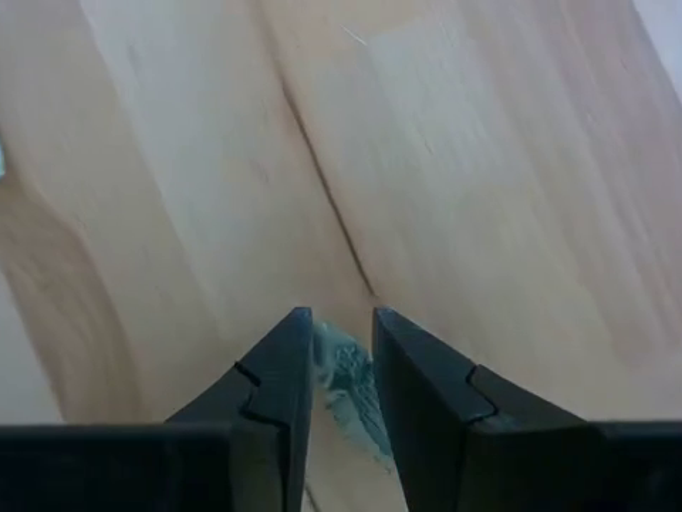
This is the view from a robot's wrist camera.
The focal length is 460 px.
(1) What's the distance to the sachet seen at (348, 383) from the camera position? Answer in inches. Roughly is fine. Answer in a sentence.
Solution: The distance between the lens and the sachet seen at (348, 383) is 5 in.
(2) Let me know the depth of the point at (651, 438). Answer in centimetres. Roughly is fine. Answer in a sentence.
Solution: The point at (651, 438) lies at roughly 4 cm from the camera.
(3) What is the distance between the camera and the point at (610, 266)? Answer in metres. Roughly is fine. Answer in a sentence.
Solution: The point at (610, 266) appears at a camera distance of 0.12 m.
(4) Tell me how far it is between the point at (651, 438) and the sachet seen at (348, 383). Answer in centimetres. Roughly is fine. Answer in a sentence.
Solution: The straight-line distance between the point at (651, 438) and the sachet seen at (348, 383) is 8 cm.
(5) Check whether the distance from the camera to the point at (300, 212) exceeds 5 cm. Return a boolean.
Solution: True
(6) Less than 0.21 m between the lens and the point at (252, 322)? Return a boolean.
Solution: True
